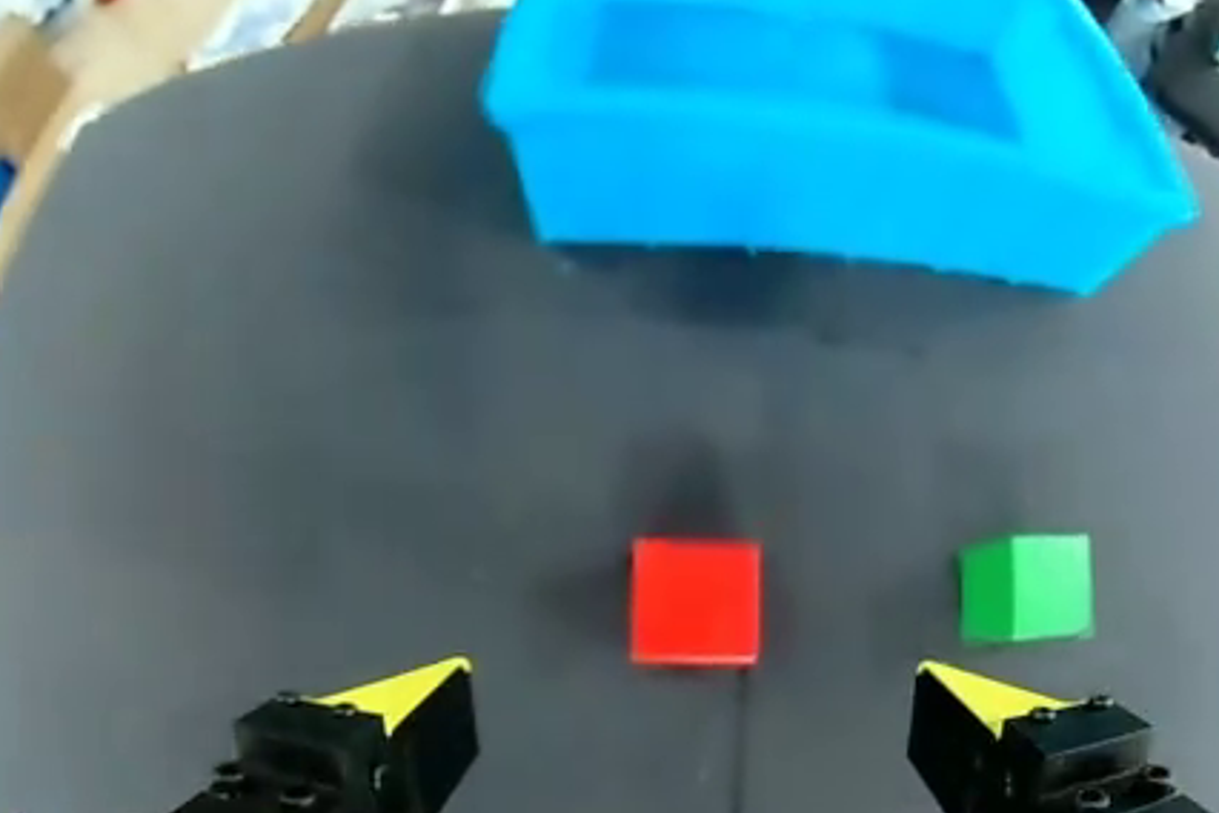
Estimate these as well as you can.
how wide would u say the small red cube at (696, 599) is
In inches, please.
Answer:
approximately 1.2 in
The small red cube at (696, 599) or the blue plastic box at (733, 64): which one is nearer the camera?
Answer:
the small red cube
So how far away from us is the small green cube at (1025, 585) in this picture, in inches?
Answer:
approximately 5.8 in
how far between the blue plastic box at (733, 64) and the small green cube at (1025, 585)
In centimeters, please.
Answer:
approximately 23.4 cm
